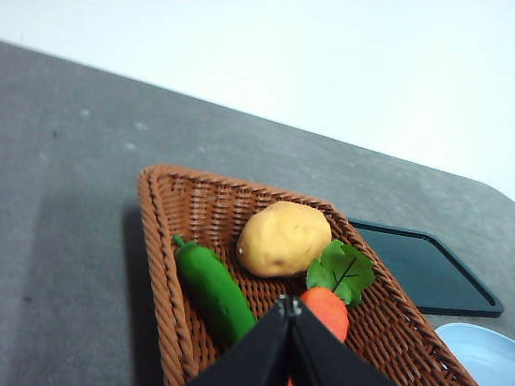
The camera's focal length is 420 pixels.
How much left-right adjustment before the fingers are lined up with the brown wicker basket at [159, 254]? Tell me briefly.
Roughly 0.07 metres to the left for the brown wicker basket at [159, 254].

How much left-right adjustment before the fingers are lined up with the green vegetable at [214, 289]? Tell me briefly.
Roughly 0.05 metres to the left for the green vegetable at [214, 289].

Along the gripper's forward direction, how far do the fingertips have left to the tan-yellow potato at [282, 237]? Tell me briefly.
Close to 0.19 metres.

Along the line the hand is pointing, how far ahead of the fingertips does the brown wicker basket at [159, 254] lie? Tell me briefly.
I'd say 0.11 metres.

Give the vertical distance between the gripper's pointing direction and the carrot at [326, 312] in the hand-mounted camera view. Tell me briefly.
It's 0.09 metres down.

What's the along-axis gap between the gripper tips and the carrot at [326, 312]? Tell me briefly.
Estimated 0.14 metres.

